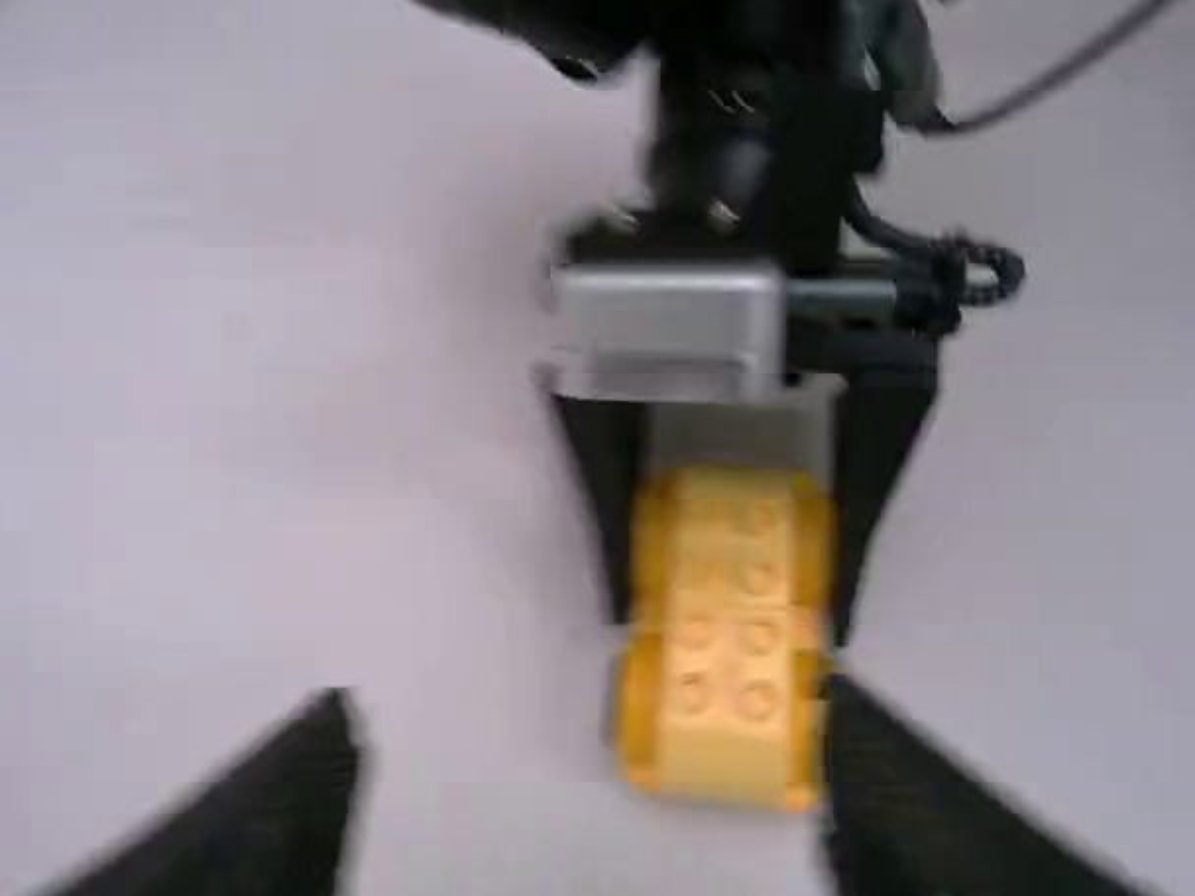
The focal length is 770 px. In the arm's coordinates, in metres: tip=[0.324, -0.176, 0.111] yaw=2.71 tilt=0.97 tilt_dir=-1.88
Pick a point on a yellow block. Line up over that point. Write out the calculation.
Yellow block: pixel (720, 716)
Spot straight below the gripper: (666, 797)
Error right in the picture: about 0.016 m
Error up in the picture: about 0.018 m
Picture right, in the arm's axes = (cos(yaw), sin(yaw)) = (cos(2.71), sin(2.71)) = (-0.908, 0.418)
Picture up, in the arm's axes = (-sin(yaw), cos(yaw)) = (-0.418, -0.908)
Move = error right * picture right + error up * picture up = 0.016 * (-0.908, 0.418) + 0.018 * (-0.418, -0.908) = (-0.022, -0.010) m
Goal = tip + move = (0.324, -0.176) + (-0.022, -0.010) = (0.302, -0.186) m
Distance to move = sqrt((-0.022)^2 + (-0.010)^2) = 0.024 m
Lined up before moving (within 0.02 m)? 0.024 >= 0.02, so no
